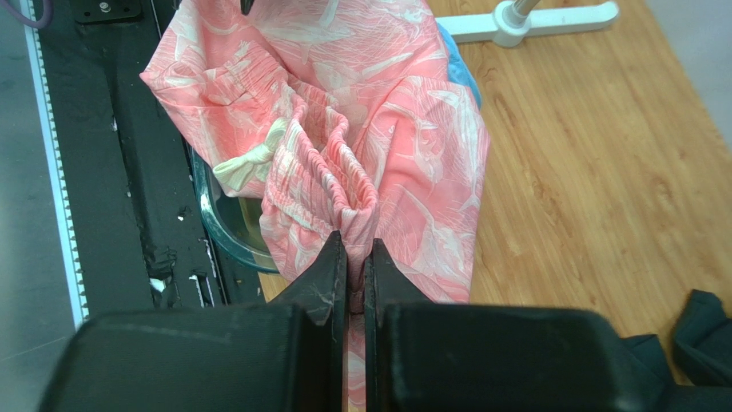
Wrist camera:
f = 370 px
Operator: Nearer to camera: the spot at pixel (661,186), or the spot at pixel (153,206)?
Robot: the spot at pixel (153,206)
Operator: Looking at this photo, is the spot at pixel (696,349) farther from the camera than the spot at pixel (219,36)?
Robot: yes
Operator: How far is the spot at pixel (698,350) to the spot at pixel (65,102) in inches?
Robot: 29.1 in
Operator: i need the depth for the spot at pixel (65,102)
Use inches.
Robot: 15.2 in
